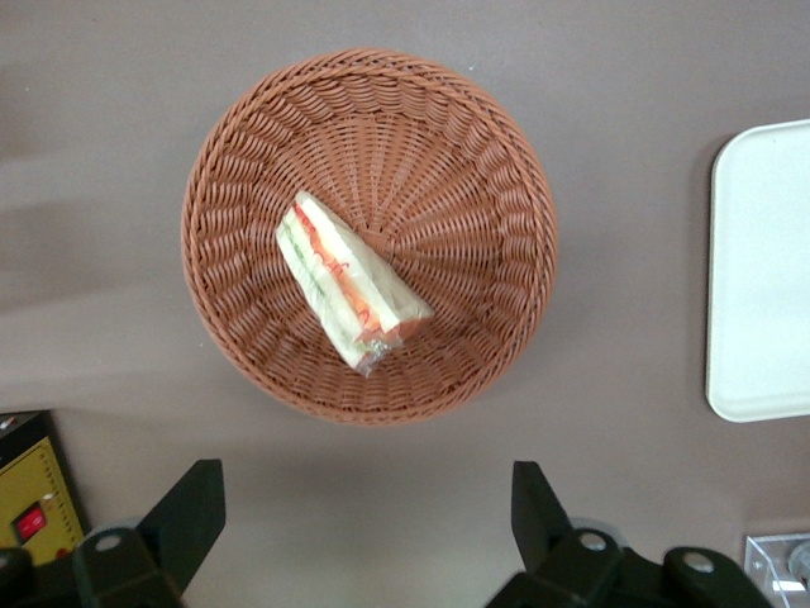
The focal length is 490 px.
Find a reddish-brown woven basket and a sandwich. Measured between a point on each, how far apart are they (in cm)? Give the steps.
Reddish-brown woven basket: at (506, 165), depth ≈ 36.8 cm
Sandwich: at (348, 279), depth ≈ 34.3 cm
Offset across the image ≈ 14.5 cm
Depth offset = 36.8 − 34.3 = 2.5 cm
Straight-line distance = √(offset across the image² + depth offset²) = √(14.5² + 2.5²) = 14.7 cm
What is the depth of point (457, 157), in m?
0.40
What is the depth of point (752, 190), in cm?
41.1
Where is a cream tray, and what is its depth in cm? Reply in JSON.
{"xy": [766, 266], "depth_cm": 42.9}
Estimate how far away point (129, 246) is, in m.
0.44
